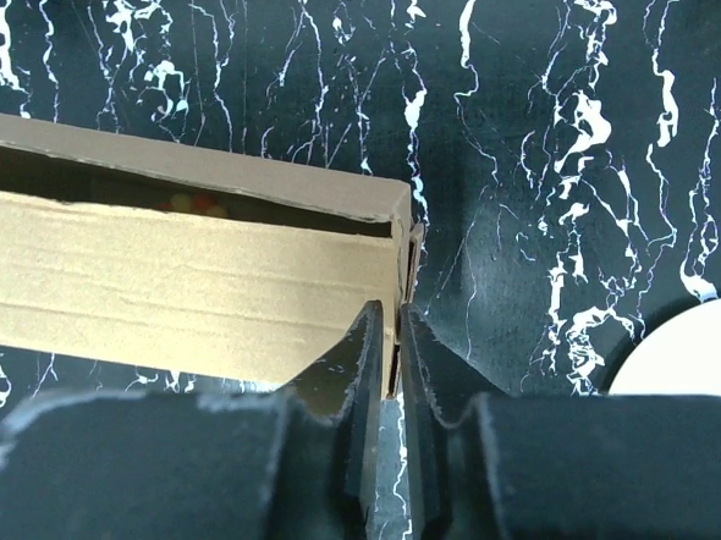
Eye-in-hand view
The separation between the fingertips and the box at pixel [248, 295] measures 5 cm.
